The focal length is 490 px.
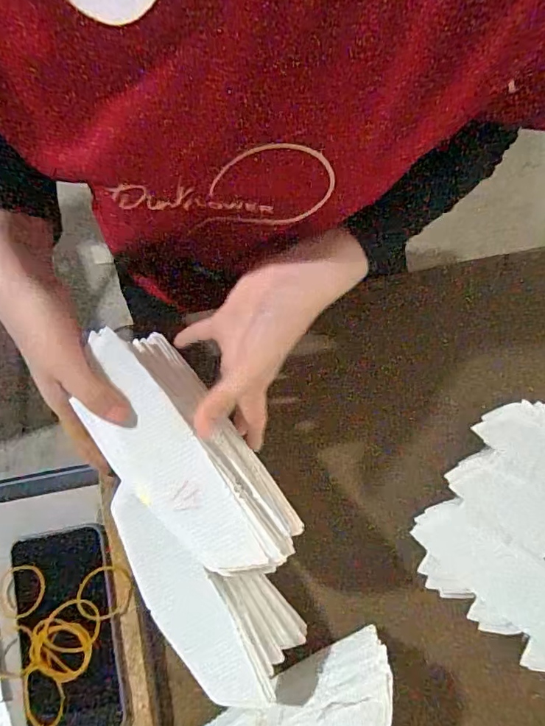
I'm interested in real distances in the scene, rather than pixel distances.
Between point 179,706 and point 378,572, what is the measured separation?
19.8cm

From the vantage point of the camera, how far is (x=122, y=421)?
31.9 cm

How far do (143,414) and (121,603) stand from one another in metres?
0.183

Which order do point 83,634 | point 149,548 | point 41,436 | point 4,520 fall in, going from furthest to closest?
1. point 41,436
2. point 4,520
3. point 83,634
4. point 149,548

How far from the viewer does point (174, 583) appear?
346 mm

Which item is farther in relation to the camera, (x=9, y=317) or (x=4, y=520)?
(x=4, y=520)

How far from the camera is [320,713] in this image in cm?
34.3

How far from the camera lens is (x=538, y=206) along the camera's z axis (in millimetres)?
1157

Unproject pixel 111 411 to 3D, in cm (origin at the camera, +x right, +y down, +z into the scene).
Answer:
(-10.5, 3.1, 31.7)

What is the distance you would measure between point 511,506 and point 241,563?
23.9 cm

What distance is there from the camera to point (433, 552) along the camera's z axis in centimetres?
40.5

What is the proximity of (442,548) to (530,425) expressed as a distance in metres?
0.129

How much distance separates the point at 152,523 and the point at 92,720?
215 mm

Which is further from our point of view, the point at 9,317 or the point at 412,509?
the point at 412,509

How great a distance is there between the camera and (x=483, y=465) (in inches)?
16.30

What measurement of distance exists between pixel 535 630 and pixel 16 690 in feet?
1.387

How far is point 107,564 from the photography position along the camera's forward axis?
404 millimetres

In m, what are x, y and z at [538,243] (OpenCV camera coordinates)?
(0.627, -0.282, 1.151)

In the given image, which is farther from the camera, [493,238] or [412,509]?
[493,238]

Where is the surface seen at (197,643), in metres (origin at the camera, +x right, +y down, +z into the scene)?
(-0.052, 0.194, 0.338)

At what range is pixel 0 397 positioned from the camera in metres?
1.119

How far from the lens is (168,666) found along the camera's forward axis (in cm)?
40.5

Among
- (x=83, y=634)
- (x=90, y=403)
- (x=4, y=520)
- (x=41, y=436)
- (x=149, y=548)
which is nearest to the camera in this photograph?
(x=90, y=403)
